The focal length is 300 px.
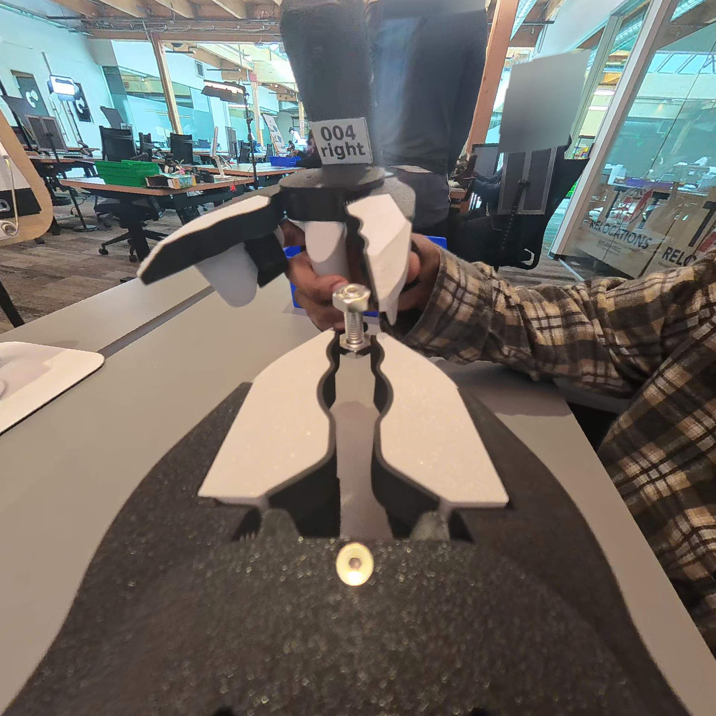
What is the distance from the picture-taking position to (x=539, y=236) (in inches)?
76.02

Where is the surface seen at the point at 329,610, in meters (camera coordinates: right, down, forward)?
(-0.004, 0.037, 0.044)

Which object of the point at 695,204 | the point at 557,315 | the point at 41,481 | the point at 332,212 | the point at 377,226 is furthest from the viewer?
the point at 695,204

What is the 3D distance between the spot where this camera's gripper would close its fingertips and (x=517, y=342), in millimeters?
254

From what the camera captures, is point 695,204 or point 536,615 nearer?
point 536,615

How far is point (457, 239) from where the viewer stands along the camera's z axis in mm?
1945

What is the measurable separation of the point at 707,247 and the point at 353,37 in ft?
10.205

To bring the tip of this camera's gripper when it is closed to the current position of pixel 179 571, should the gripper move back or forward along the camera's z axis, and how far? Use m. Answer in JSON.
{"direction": "back", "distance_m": 0.096}

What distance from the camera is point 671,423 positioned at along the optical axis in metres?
0.288

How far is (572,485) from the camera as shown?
272mm

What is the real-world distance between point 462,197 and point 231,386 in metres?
1.808

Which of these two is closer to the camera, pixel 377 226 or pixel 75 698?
pixel 75 698

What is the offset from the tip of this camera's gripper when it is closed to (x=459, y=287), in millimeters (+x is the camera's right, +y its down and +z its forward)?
(90, -52, 120)

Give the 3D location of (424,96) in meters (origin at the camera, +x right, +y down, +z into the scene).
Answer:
(0.193, -0.757, 0.870)

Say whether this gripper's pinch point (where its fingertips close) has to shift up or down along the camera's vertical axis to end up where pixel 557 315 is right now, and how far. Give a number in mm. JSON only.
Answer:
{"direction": "up", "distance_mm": 36}

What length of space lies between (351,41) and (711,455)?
0.412 metres

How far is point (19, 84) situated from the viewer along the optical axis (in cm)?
441.3

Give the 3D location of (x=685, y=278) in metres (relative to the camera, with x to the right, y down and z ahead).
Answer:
(0.306, -0.074, 0.280)

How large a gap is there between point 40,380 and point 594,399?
2.300 feet

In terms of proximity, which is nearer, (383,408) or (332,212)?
(383,408)

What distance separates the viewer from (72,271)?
8.389 feet

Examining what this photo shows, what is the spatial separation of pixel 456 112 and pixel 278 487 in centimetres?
118.9

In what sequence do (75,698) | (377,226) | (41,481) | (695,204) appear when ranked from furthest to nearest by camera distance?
(695,204) → (41,481) → (377,226) → (75,698)

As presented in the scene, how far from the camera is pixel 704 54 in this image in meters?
2.542

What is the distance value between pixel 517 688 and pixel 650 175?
4391mm

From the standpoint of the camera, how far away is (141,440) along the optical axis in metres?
0.285

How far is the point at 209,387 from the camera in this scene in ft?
1.158
